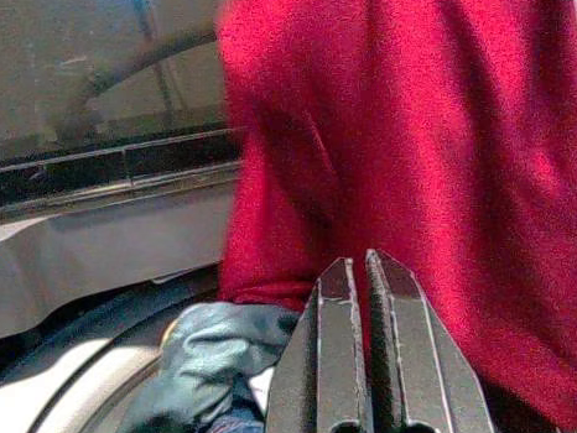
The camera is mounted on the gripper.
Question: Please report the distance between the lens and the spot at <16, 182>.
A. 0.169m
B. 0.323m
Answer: B. 0.323m

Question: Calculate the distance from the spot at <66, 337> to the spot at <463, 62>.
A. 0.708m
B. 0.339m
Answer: B. 0.339m

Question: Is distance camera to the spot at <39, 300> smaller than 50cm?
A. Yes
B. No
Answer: A. Yes

